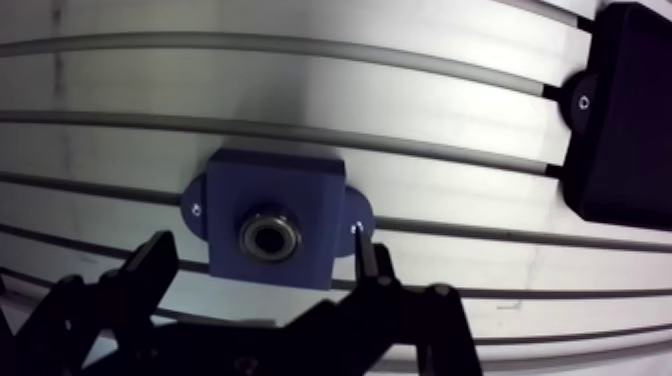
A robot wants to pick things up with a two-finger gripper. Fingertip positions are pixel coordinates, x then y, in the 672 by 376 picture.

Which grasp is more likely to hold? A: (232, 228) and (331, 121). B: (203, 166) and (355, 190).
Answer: B

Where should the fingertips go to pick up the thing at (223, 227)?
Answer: [[203, 208], [351, 224]]

